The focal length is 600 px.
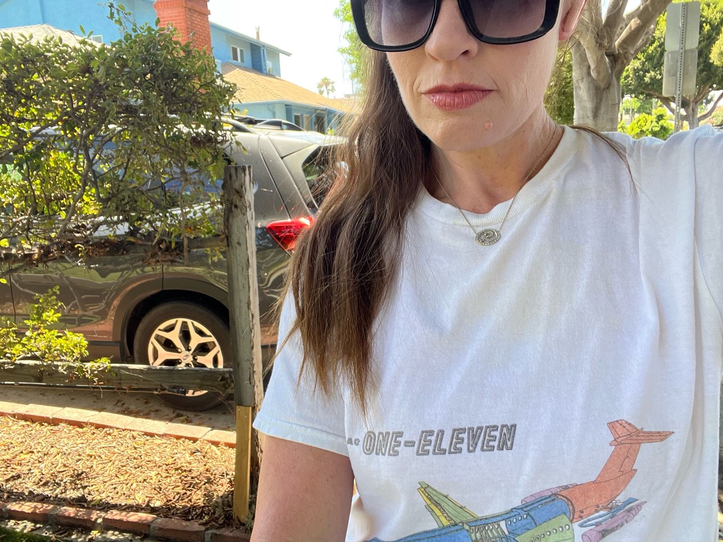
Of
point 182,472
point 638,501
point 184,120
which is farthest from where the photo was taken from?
point 182,472

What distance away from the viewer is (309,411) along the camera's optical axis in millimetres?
1162

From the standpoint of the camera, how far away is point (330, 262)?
4.20 feet

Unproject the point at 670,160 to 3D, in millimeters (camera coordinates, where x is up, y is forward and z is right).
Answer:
(199, 1101, 556)

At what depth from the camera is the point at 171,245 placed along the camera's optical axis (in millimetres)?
3064

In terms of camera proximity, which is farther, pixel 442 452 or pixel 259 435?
pixel 259 435

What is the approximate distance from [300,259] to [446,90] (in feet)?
1.57

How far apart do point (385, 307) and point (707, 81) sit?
3855 cm

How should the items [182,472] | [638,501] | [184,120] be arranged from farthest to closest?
[182,472] > [184,120] > [638,501]

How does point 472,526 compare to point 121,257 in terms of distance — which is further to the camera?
point 121,257

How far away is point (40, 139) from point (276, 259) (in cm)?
160

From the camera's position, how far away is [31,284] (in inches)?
158

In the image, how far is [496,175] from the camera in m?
1.23

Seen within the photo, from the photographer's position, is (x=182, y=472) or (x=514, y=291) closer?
(x=514, y=291)

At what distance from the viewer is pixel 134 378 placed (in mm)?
3282

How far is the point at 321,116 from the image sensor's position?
7.55 feet

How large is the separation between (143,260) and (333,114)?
1698 millimetres

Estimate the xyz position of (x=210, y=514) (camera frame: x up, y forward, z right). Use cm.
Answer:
(-130, 316, -80)

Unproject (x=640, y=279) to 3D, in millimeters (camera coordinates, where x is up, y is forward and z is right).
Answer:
(-15, 1041, 478)

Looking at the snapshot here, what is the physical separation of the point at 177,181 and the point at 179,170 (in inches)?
5.5

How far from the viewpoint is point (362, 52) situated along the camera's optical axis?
1482 mm

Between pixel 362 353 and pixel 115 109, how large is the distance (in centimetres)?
217

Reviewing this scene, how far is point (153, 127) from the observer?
9.17ft
